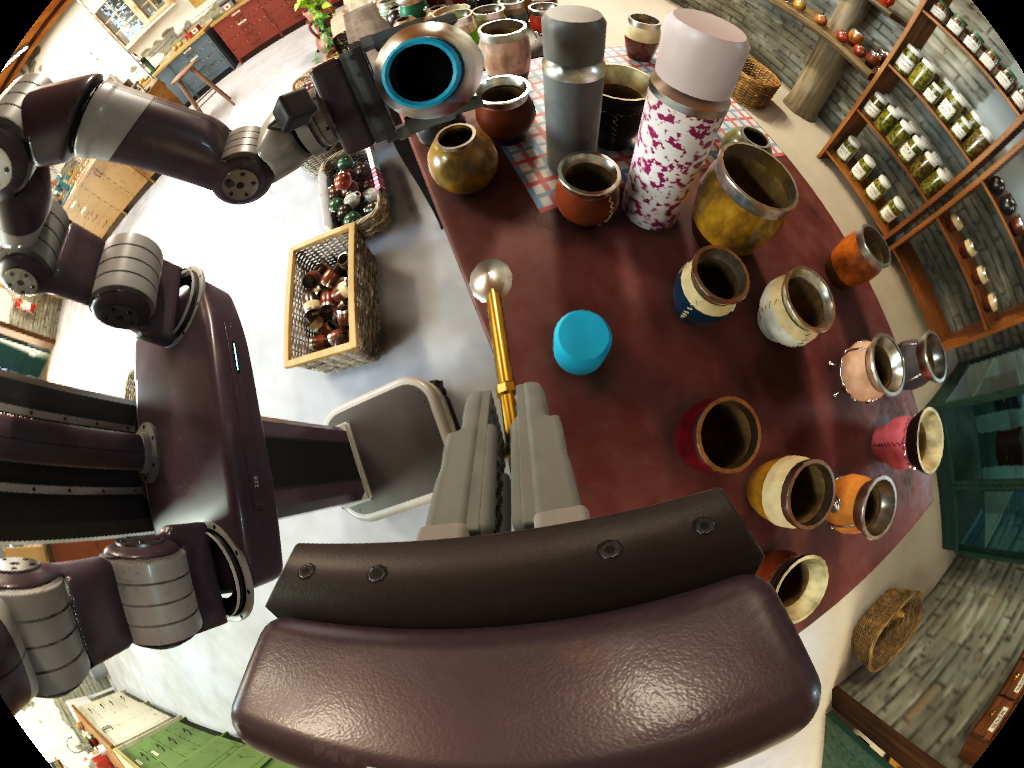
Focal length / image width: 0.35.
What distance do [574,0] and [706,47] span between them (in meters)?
3.502

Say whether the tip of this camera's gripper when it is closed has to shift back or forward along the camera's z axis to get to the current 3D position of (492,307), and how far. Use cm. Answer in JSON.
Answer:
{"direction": "forward", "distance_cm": 3.7}

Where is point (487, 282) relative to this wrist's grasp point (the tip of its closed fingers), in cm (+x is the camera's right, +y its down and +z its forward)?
(-1.3, -7.1, 4.6)

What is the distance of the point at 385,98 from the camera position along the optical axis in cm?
19.8

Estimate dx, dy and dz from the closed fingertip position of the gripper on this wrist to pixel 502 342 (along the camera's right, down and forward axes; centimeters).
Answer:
(-0.4, -3.4, 2.5)

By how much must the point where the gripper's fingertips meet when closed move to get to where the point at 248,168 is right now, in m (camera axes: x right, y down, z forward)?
(-0.233, -0.204, 0.066)

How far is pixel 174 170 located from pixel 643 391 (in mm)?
603

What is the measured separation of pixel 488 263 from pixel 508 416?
100 mm

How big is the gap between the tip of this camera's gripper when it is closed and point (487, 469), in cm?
5.4

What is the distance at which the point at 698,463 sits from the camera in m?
0.380

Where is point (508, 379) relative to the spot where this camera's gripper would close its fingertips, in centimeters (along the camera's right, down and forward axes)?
(-0.1, -1.5, 1.4)

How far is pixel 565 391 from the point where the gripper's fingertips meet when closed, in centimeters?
35.5

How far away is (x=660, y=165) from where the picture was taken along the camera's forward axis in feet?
1.257

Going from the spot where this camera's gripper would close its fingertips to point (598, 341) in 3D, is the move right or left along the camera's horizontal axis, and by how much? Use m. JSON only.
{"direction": "right", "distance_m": 0.108}

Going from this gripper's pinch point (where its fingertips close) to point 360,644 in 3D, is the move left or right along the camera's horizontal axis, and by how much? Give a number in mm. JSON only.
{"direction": "left", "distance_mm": 24}

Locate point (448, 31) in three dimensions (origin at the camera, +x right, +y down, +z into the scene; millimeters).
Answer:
(-43, -241, 160)

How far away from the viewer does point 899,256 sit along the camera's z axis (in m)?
1.105

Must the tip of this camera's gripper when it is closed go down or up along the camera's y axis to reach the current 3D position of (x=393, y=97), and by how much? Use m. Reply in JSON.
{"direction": "up", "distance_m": 0.204}

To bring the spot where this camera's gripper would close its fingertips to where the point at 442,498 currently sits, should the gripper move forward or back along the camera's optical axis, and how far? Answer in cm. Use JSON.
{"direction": "back", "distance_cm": 6.2}

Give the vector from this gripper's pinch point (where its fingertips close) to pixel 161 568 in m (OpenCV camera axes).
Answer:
(-0.317, 0.154, 0.032)
